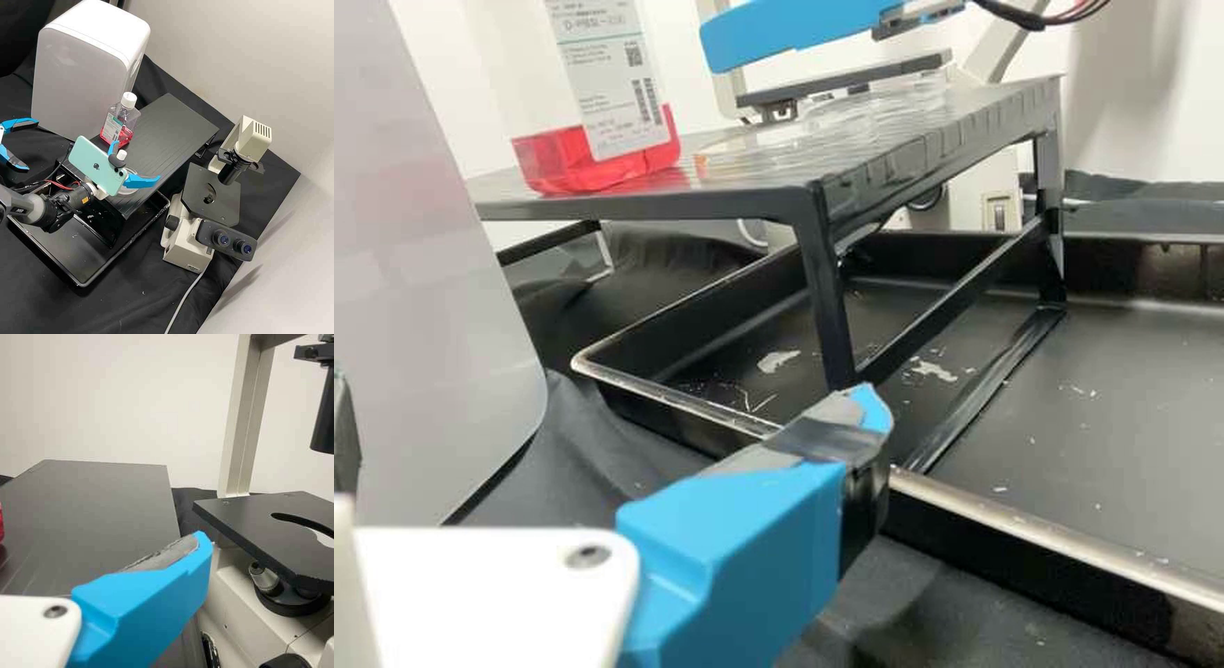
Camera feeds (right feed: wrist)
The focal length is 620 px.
How far into the scene is the spot at pixel (470, 418), counting from the camera?
[1] 22.6 cm
[2] 34.6 cm
[2]

Distance from the spot at pixel (988, 319) to the spot at pixel (677, 162)?
[1] 6.6 cm
[2] 12.4 cm
[3] 23.1 cm
[3]

Depth ordering question: the spot at pixel (430, 368) in front of the spot at pixel (895, 239) relative to the camera?
[1] No
[2] Yes
[2]

